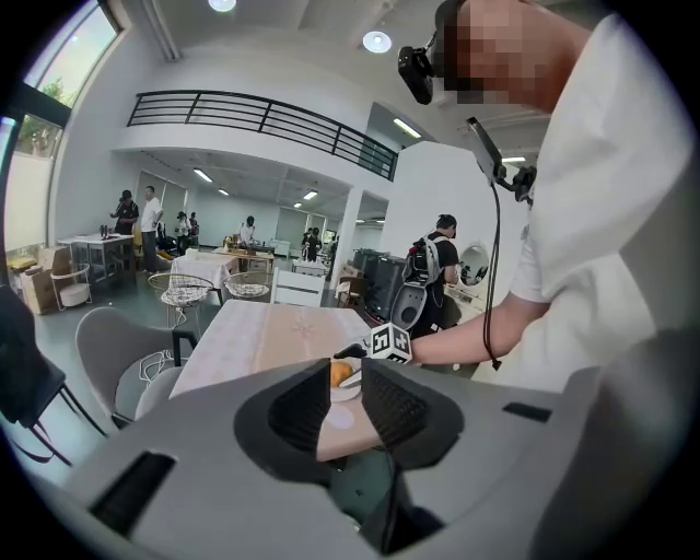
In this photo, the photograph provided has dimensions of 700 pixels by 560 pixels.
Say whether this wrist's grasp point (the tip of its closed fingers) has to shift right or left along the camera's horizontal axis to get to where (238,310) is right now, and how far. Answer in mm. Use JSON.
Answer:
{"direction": "left", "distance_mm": 510}

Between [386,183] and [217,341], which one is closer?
[217,341]

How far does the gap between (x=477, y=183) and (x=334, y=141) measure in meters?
2.813

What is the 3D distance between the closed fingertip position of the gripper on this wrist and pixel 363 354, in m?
0.320

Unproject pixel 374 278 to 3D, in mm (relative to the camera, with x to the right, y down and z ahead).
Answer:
(454, -20, 2947)

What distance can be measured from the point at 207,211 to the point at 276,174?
11.737ft

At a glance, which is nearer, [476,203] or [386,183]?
[476,203]

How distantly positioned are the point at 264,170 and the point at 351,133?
2.159 meters

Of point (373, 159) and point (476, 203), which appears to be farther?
point (373, 159)

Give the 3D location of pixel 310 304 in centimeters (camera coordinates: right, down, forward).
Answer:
(-29.2, 18.7, 119.6)

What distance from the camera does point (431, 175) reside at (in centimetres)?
265.6

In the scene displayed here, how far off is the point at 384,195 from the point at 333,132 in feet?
5.884

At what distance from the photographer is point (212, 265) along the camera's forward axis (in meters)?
1.475

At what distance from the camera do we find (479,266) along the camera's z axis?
1.923 meters

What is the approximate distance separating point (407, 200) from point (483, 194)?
1580mm

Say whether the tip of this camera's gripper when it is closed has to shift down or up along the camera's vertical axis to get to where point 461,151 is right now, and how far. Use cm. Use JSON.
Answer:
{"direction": "up", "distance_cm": 225.0}

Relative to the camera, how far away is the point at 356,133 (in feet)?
9.575

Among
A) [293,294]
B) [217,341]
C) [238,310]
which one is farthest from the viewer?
[293,294]

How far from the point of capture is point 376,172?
3.484 meters

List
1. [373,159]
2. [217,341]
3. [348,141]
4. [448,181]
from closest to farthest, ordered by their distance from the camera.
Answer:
[217,341] < [448,181] < [348,141] < [373,159]

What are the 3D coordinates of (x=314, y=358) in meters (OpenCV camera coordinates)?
(-0.116, 0.262, 0.511)

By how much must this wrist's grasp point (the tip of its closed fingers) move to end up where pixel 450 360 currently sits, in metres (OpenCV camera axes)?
(0.236, 0.143, 0.230)

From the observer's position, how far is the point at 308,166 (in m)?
2.725

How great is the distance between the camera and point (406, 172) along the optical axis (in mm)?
3223

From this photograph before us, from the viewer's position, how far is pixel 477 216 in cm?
196.9

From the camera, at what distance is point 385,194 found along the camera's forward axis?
11.862ft

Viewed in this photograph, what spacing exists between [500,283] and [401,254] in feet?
6.137
